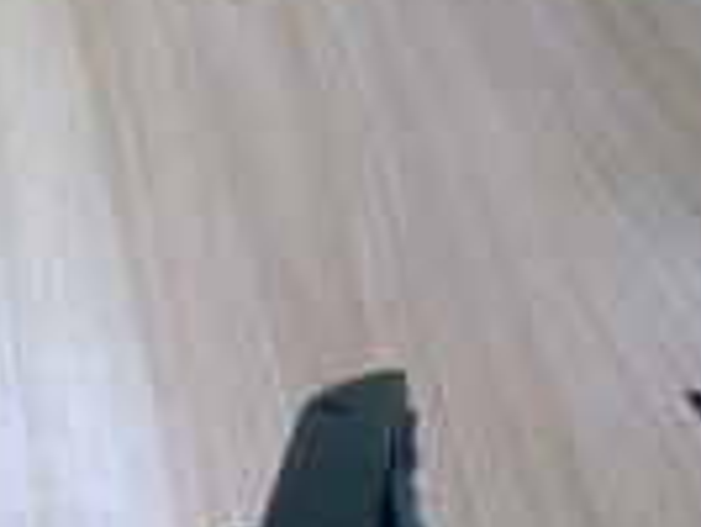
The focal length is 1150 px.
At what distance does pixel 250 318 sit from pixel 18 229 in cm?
6.3

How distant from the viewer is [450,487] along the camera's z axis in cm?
21.6

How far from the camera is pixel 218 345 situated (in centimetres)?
24.4

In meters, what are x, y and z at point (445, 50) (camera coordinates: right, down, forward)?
(0.024, -0.052, 0.287)

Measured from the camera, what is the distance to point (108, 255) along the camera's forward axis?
0.26 metres

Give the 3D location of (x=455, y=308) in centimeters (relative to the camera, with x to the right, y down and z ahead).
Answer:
(2.3, 1.0, 24.0)

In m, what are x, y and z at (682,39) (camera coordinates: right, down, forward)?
(0.081, -0.054, 0.277)

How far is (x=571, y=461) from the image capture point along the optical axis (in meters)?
0.21

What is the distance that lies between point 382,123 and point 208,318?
0.06 m

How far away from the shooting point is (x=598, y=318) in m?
0.23

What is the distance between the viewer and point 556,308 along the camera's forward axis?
23.6cm

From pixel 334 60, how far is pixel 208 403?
0.323ft

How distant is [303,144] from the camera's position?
0.28 metres

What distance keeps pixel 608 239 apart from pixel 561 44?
0.200ft

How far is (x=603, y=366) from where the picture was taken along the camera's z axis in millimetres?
226

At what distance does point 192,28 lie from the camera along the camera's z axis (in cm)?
30.5

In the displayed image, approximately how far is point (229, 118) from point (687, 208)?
0.11m
